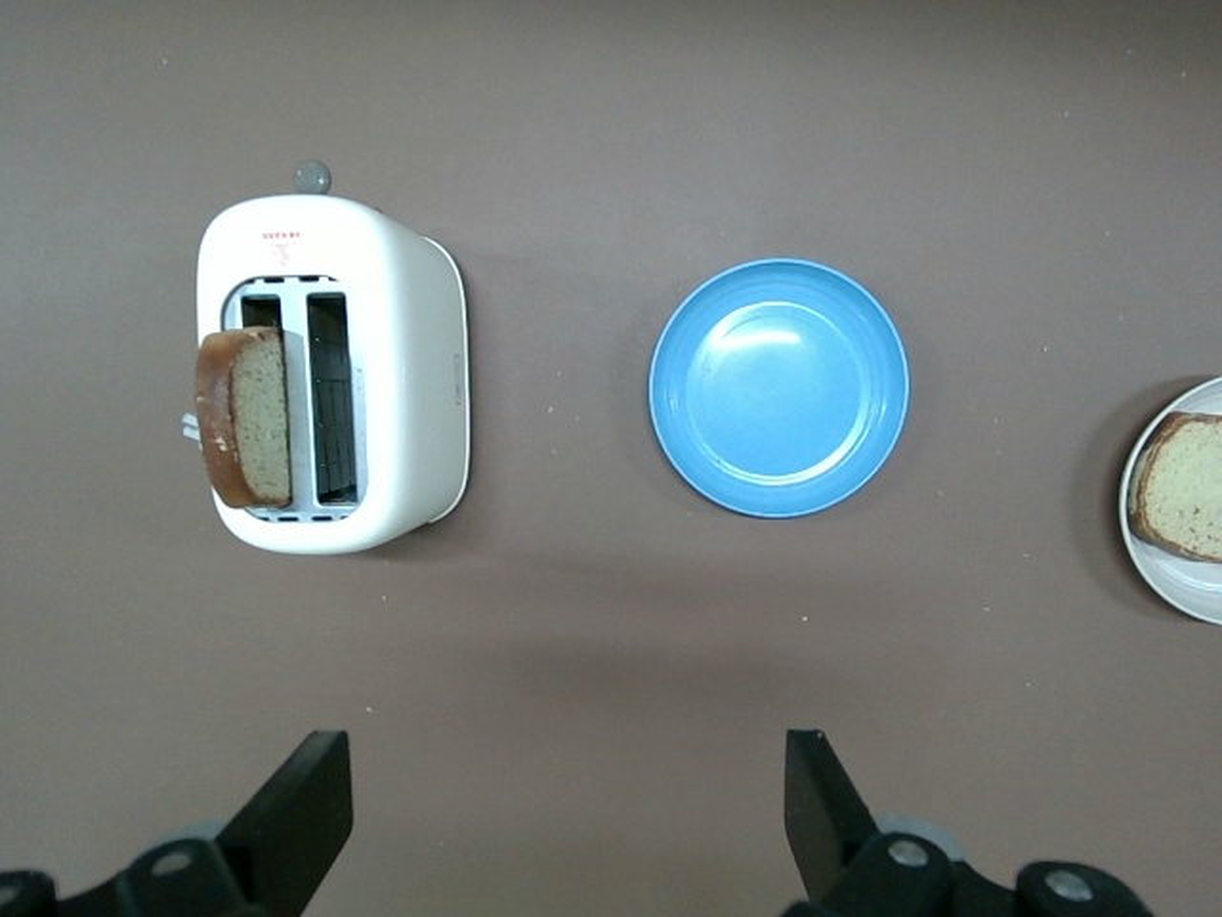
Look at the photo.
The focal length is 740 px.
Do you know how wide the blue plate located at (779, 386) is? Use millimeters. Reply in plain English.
The blue plate located at (779, 386): about 197 mm.

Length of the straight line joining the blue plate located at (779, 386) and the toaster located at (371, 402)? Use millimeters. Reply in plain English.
Just about 308 mm.

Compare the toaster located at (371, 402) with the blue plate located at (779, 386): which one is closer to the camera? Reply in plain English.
The toaster is nearer.

